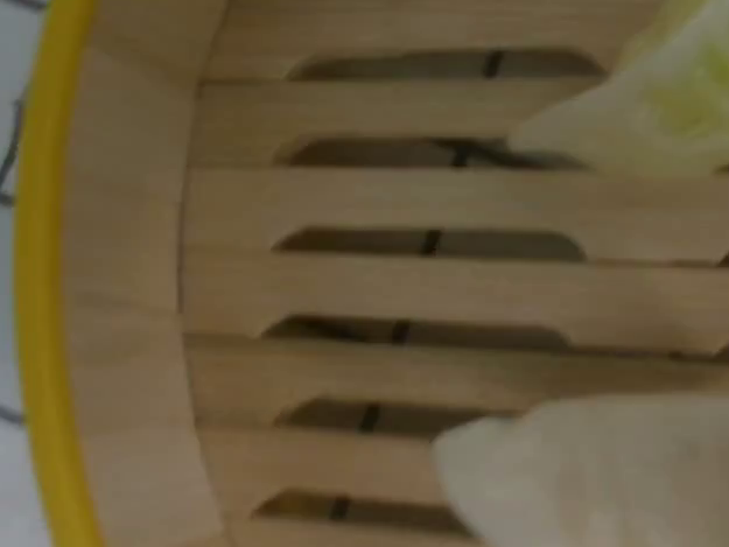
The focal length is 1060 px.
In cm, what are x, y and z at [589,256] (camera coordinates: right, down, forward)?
(3.6, -0.3, 16.7)

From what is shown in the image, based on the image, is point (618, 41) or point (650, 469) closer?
point (650, 469)

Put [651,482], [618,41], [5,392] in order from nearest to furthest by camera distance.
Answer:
[651,482] → [618,41] → [5,392]

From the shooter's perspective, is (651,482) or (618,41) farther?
(618,41)

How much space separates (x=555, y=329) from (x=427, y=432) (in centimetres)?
2.7

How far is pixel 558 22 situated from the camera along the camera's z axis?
17.4 centimetres

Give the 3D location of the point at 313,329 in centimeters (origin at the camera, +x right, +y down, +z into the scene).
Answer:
(-0.9, 1.0, 18.5)

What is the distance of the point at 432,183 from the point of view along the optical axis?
177mm

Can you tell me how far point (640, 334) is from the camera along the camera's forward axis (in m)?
0.163

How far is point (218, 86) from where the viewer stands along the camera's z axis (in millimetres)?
193

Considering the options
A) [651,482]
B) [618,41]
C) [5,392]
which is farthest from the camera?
[5,392]

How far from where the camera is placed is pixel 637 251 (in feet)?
0.540

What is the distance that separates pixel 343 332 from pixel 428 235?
0.023 metres

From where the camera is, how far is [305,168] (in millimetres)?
186

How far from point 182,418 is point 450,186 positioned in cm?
6.0

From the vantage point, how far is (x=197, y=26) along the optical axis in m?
0.187

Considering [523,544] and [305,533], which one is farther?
[305,533]

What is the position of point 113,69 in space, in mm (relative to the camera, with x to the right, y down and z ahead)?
(-39, -32, 170)

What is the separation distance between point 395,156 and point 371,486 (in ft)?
0.185

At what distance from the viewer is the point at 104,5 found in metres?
0.165

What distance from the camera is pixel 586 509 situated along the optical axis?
0.451 ft

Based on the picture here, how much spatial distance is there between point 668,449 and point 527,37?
0.075 m

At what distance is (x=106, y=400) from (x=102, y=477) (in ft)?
0.040
